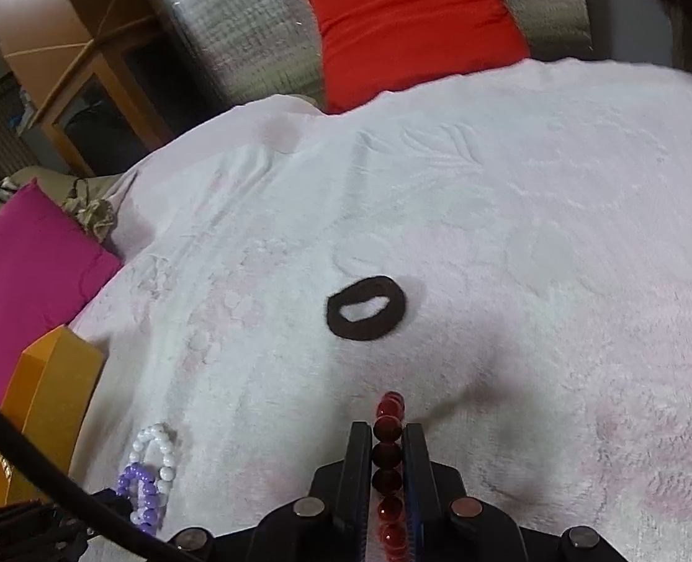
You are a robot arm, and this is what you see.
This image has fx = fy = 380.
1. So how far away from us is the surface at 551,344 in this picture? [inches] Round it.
Approximately 6 inches
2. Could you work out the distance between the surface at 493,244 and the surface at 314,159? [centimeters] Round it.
Approximately 30 centimeters
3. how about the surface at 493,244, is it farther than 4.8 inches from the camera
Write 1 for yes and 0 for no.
1
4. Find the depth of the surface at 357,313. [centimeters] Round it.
Approximately 22 centimeters
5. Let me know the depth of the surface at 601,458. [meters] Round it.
Approximately 0.11 meters
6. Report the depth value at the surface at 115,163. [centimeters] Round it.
Approximately 97 centimeters
